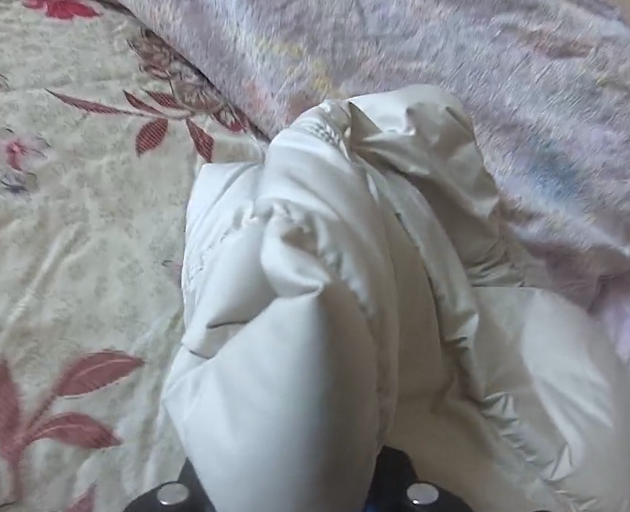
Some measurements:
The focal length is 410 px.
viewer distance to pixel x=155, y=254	17.7 cm.
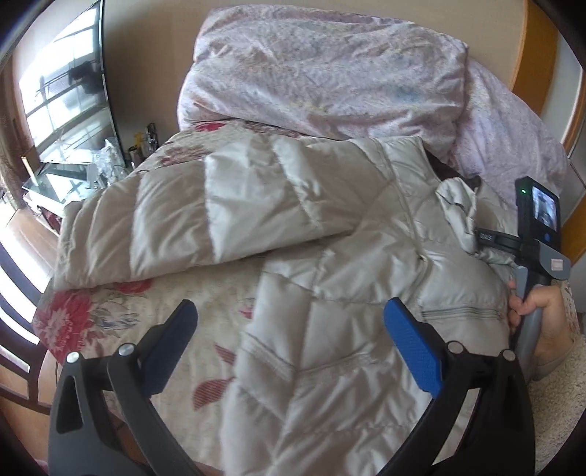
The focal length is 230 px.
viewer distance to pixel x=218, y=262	19.2 cm.
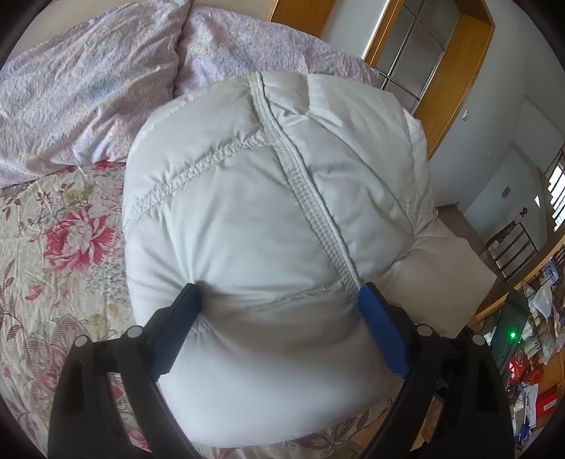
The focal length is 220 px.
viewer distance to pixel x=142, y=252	11.5 cm.
